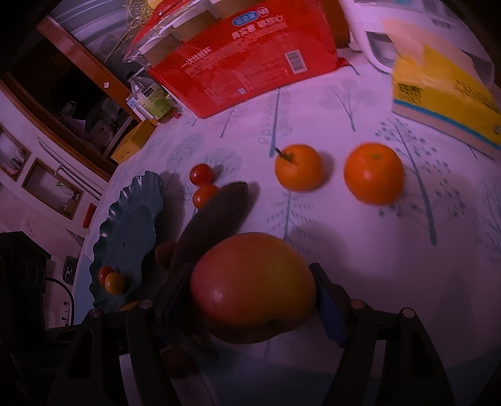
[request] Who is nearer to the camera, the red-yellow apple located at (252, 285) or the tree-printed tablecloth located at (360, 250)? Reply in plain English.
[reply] It looks like the red-yellow apple is nearer.
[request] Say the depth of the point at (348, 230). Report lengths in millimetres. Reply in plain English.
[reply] That's 121mm.
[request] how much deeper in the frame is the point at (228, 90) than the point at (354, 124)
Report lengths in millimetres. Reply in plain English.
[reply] 102mm farther.
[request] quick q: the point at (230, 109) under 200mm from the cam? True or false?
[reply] False
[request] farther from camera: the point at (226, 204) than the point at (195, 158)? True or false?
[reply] False
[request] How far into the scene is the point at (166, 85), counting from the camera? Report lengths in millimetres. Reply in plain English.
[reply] It's 242mm away.
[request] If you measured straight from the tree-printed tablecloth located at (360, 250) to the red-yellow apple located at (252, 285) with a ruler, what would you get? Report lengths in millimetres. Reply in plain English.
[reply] They're about 81mm apart.
